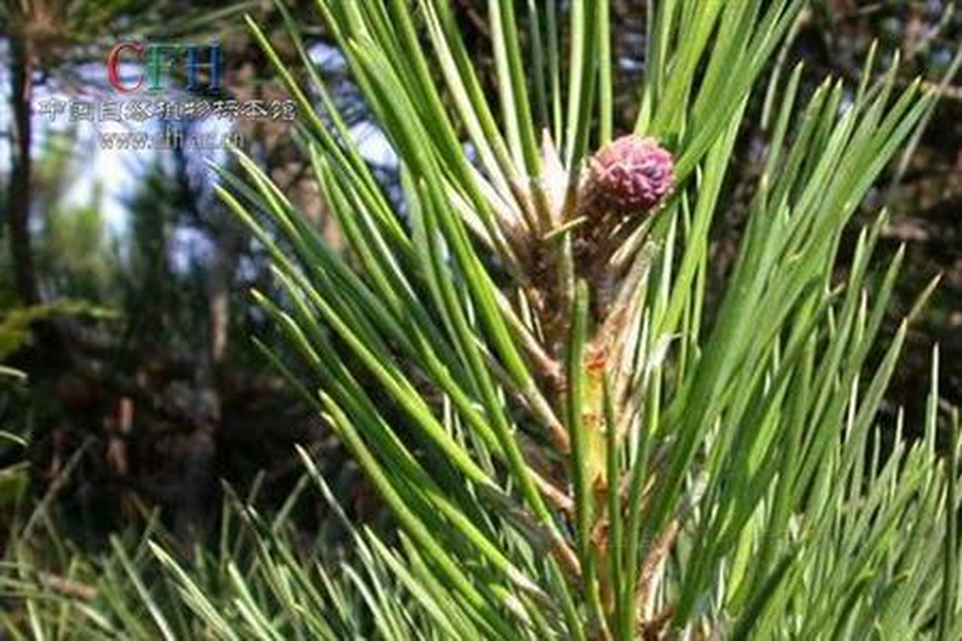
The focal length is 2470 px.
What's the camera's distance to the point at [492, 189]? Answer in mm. 371
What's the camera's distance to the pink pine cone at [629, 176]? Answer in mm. 354
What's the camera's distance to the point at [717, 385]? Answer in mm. 354
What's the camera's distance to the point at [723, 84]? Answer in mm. 360
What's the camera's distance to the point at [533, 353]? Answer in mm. 368
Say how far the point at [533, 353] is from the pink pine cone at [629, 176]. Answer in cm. 3.2
